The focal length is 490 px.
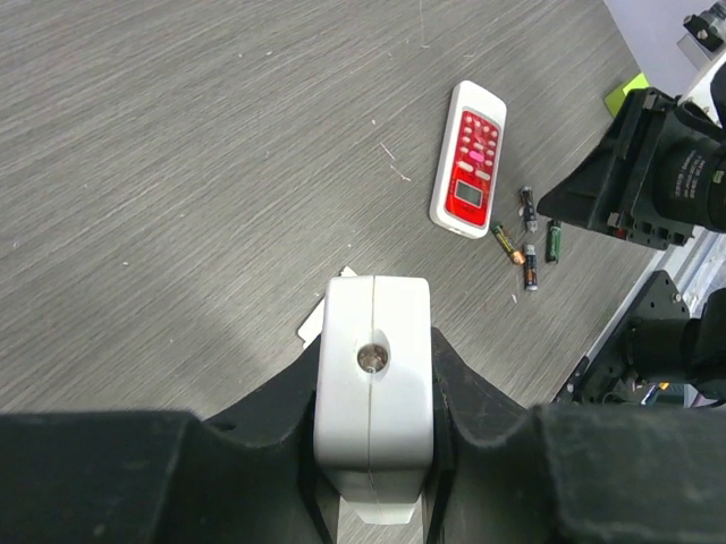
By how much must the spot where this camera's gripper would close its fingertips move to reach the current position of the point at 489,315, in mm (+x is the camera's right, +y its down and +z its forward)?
(104, 19, 266)

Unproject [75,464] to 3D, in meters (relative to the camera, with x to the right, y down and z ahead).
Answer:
(-0.019, 0.013, 0.033)

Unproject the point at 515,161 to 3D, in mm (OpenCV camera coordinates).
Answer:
(144, -104, 454)

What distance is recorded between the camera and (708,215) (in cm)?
29.2

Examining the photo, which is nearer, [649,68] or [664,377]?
[664,377]

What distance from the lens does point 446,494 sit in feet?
0.247

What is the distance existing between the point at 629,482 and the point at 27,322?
31.2cm

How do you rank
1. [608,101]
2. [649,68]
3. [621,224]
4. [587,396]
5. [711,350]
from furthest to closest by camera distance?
[649,68] → [608,101] → [587,396] → [711,350] → [621,224]

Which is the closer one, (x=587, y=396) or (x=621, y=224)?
(x=621, y=224)

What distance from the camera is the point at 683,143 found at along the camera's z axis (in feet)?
1.013

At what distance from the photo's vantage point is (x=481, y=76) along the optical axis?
0.449 m

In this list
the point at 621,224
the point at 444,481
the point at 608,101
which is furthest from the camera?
the point at 608,101

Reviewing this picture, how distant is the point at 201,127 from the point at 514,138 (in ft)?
0.932

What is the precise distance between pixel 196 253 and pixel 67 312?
0.254 feet

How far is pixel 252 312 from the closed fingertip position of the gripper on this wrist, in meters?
0.193

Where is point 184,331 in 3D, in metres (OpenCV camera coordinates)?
(-0.109, 0.037, 0.306)

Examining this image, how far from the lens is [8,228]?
0.274 metres

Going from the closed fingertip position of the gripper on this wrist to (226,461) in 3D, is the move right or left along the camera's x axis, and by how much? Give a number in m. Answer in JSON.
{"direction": "left", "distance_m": 0.017}

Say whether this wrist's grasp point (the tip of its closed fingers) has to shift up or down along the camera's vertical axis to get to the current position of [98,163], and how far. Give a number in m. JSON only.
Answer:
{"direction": "up", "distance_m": 0.083}

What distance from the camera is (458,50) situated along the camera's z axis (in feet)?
1.446

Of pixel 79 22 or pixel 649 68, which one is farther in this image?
pixel 649 68

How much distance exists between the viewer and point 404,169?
39.6cm

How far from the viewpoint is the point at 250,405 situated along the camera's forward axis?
0.085 metres

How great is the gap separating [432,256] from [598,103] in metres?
0.297

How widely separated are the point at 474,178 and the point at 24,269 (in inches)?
12.51

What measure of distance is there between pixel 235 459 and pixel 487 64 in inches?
18.86

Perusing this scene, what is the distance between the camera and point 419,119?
1.344 feet
